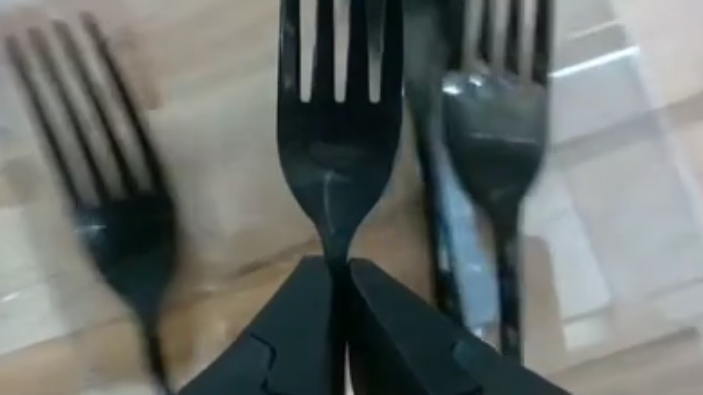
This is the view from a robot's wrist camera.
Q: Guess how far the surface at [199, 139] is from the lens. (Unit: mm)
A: 134
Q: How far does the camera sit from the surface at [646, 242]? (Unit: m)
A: 0.143
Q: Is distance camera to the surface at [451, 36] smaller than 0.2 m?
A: yep
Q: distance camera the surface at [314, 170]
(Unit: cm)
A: 11.0
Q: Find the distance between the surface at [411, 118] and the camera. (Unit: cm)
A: 13.7
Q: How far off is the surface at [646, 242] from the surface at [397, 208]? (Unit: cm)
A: 5.8
